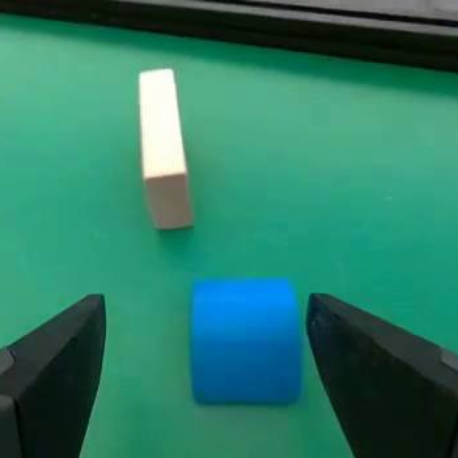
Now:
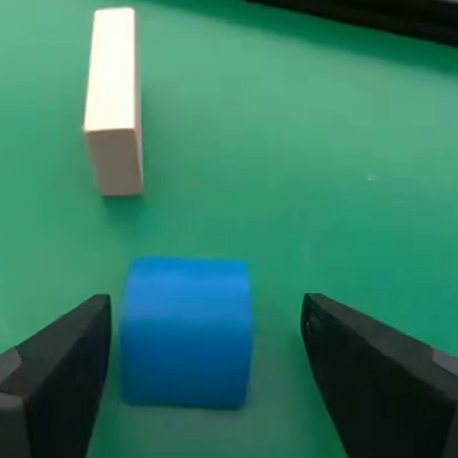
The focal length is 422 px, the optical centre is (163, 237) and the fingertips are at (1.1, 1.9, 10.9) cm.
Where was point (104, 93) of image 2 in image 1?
[156, 145]
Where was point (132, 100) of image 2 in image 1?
[181, 148]
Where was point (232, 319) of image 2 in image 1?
[279, 328]
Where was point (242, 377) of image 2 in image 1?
[295, 377]
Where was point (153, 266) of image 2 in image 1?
[210, 286]
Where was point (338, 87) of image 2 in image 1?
[356, 118]
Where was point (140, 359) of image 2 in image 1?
[203, 365]
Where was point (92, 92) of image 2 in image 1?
[146, 144]
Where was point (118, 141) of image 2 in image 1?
[171, 184]
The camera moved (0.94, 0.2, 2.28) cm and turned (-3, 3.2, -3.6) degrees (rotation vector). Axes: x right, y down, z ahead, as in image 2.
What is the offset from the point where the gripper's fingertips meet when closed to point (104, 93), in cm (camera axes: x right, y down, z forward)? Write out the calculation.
Same point in image 1: (156, 145)
Lens distortion: small
Corrected for the turn = (156, 145) rotated by (3, -3.2, 3.6) degrees = (139, 120)
Disparity in x = 139 − 104 = 35 px
Pixels from centre = 139 − 163 = -24 px
Depth = (focal length × move right − pixels from centre × move ahead) / disparity = (422 × 0.94 − (-24) × 2.28) / 35 = (396.68 − (-54.72)) / 35 = 451.4 / 35 = 12.9 cm
Right of the camera = (x − centre x) × depth / focal length = (104 − 163) × 12.9 / 422 = -1.8 cm
Down from the camera = (y − centre y) × depth / focal length = (93 − 237) × 12.9 / 422 = -4.4 cm
Offset = (right, down, depth) − fingertips = (-1.8, -4.4, 12.9) − (1.1, 1.9, 10.9) = (-2.9, -6.3, 2.0) cm
Between the fingers? no
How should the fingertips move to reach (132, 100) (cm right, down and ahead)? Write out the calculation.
Same point in image 1: (181, 148)
Lens distortion: small
Corrected for the turn = (181, 148) rotated by (3, -3.2, 3.6) degrees = (164, 125)
Disparity in x = 164 − 132 = 32 px
Pixels from centre = 164 − 163 = 1 px
Depth = (focal length × move right − pixels from centre × move ahead) / disparity = (422 × 0.94 − 1 × 2.28) / 32 = (396.68 − 2.28) / 32 = 394.4 / 32 = 12.3 cm
Right of the camera = (x − centre x) × depth / focal length = (132 − 163) × 12.3 / 422 = -0.9 cm
Down from the camera = (y − centre y) × depth / focal length = (100 − 237) × 12.3 / 422 = -4.0 cm
Offset = (right, down, depth) − fingertips = (-0.9, -4.0, 12.3) − (1.1, 1.9, 10.9) = (-2.0, -5.9, 1.4) cm
Between the fingers? no
